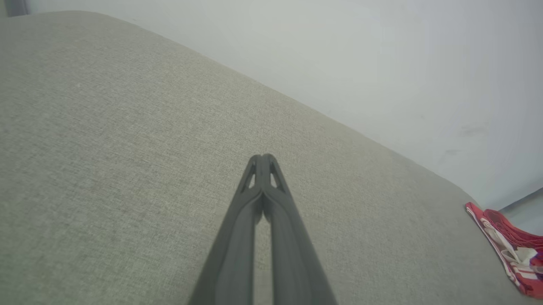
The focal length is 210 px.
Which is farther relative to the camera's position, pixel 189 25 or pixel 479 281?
pixel 189 25

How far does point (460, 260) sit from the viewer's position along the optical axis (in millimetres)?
301

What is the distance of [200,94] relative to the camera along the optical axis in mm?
303

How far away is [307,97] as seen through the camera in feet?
2.169

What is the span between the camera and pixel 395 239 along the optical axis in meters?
0.266

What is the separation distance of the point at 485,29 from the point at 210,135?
0.743 m

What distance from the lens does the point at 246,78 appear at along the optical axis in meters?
0.430

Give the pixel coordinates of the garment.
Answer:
(513, 250)

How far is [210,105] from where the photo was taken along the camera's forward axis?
0.294 metres

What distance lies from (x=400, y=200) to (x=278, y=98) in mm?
283

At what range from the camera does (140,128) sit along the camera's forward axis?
214 mm

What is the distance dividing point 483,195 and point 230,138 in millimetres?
1159

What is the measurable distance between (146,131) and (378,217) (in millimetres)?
308

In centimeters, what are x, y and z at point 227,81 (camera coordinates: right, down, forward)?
(-7.9, -11.8, 37.7)

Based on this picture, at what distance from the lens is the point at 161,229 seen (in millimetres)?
162

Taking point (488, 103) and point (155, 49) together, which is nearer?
point (155, 49)

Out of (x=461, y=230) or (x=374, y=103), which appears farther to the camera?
(x=374, y=103)

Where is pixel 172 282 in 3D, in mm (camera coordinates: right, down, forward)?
(-71, 99, 144)
